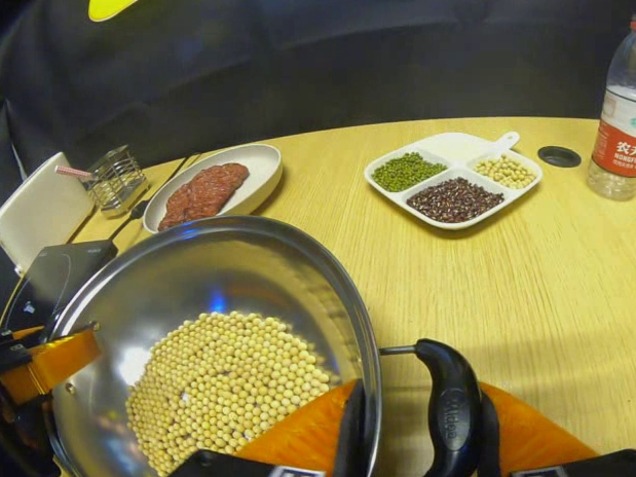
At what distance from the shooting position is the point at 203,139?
0.67 meters

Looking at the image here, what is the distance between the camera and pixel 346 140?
0.50 meters

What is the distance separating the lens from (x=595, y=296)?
170mm

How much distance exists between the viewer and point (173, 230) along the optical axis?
24.5cm

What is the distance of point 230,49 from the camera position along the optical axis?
0.50 metres

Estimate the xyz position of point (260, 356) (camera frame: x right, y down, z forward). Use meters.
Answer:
(-0.044, 0.089, 0.212)

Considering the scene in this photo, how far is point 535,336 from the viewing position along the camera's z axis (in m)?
0.17

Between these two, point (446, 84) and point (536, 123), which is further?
point (446, 84)

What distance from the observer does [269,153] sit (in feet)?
1.55

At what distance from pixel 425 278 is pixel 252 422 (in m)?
0.17

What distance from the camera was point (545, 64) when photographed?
1.189 ft

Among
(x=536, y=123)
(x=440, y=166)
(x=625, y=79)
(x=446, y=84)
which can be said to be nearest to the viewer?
(x=625, y=79)

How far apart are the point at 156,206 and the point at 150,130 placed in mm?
352

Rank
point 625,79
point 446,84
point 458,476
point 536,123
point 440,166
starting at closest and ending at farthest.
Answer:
point 458,476
point 625,79
point 440,166
point 536,123
point 446,84

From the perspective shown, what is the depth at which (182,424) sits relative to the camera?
0.18 meters

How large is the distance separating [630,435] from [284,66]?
0.67 meters

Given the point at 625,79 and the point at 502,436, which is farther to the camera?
the point at 625,79

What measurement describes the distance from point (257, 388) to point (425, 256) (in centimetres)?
17.4

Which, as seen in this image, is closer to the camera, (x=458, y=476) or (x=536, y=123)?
(x=458, y=476)

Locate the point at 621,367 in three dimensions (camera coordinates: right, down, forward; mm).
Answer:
(179, 94, 124)

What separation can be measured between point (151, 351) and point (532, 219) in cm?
36.2

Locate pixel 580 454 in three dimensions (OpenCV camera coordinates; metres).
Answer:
(0.069, 0.074, 0.053)

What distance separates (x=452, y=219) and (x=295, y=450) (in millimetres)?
238
